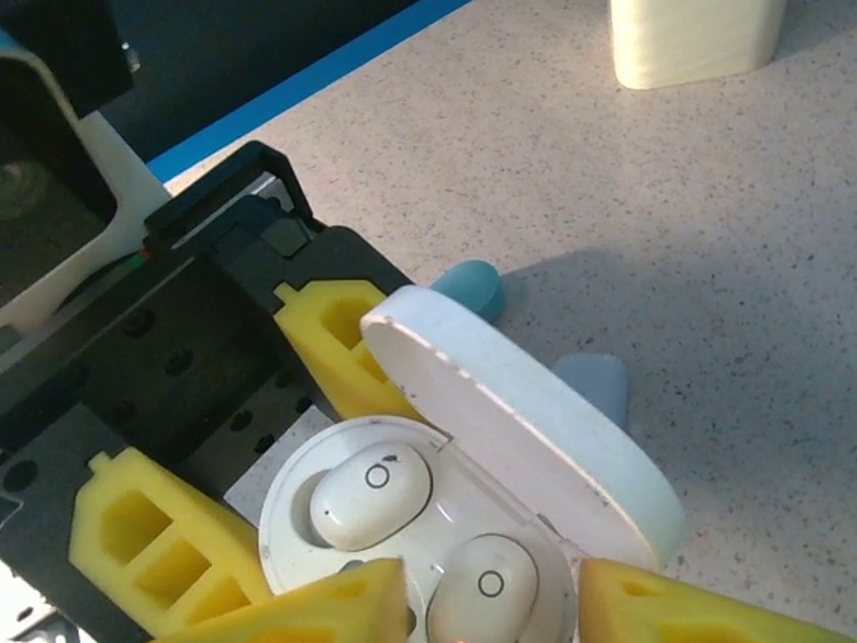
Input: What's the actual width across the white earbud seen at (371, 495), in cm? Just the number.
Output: 1.5
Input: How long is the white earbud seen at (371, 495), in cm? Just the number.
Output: 2.2
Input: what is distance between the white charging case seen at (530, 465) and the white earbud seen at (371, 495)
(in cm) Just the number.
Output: 2.9
